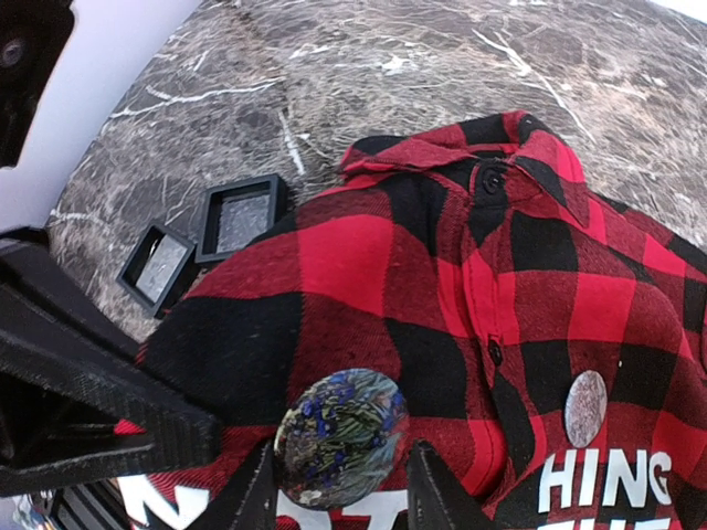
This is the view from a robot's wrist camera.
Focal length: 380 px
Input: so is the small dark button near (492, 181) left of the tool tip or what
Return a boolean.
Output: False
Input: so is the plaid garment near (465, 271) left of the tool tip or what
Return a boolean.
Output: False
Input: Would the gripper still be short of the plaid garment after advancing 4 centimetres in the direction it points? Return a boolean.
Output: True
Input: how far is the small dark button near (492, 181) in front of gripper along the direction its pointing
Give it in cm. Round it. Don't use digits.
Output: Eleven centimetres
